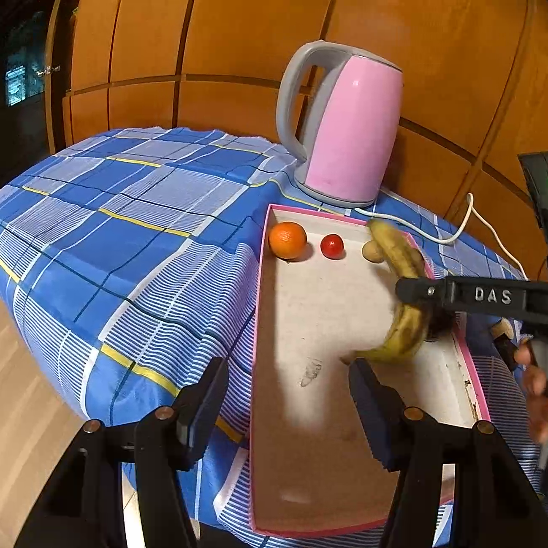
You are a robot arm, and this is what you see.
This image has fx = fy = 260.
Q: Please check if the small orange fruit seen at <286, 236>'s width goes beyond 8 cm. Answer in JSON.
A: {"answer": false}
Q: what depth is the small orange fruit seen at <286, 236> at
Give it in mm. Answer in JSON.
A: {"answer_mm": 244}
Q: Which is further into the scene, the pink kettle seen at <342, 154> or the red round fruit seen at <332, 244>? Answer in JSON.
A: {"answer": "pink kettle"}
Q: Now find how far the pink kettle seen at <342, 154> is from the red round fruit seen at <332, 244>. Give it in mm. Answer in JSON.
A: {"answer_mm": 153}
